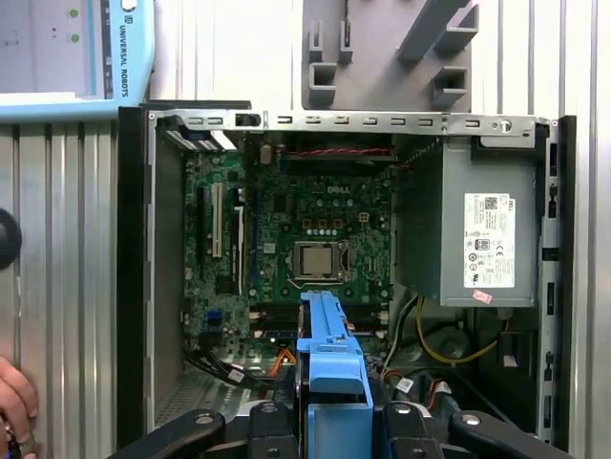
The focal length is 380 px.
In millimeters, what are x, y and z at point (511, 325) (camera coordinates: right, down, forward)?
(203, 89, 368)

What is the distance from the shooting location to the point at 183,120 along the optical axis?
0.945 feet

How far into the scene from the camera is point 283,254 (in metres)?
0.448

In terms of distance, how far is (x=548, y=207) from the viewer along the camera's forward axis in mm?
301

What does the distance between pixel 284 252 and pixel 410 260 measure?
144 mm

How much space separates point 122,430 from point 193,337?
0.155 meters

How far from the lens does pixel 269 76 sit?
0.459 m

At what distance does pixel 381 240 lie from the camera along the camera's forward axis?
451 mm

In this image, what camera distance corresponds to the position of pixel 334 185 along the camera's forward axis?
44.8cm

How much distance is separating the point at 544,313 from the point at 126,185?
1.133 ft

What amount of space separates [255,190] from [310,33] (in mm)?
191

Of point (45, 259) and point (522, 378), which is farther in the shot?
point (45, 259)

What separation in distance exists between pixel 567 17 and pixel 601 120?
0.444ft

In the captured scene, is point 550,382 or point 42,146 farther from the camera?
point 42,146

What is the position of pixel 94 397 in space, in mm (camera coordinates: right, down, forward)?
(-261, 201, 464)

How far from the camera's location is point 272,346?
0.445 meters

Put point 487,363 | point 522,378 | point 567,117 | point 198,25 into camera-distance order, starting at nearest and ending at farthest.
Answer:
point 567,117, point 522,378, point 487,363, point 198,25

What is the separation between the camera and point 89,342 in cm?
46.3

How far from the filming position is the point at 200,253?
44.2 cm

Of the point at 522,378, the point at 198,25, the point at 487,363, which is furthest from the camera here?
the point at 198,25

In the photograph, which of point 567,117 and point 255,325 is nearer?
point 567,117

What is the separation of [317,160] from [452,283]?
0.150m

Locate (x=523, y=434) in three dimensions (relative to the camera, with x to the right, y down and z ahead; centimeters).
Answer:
(5.9, 5.4, 10.0)
